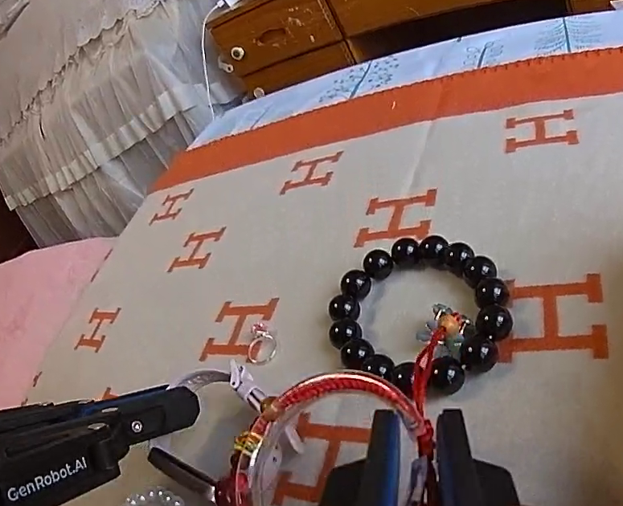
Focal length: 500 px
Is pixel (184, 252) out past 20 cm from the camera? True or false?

True.

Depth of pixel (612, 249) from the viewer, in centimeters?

Estimated at 19.0 cm.

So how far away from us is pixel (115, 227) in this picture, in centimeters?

The camera is 176.4 cm from pixel (115, 227).

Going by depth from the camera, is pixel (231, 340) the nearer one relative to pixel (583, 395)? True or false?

False.

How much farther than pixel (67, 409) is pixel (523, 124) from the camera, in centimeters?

8.6 cm more distance.

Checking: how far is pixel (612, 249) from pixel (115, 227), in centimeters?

Close to 180.8 cm.

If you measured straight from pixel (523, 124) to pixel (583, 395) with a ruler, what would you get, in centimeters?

I'd say 20.0 cm.

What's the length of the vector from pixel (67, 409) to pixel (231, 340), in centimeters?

Straight line: 10.6 cm.

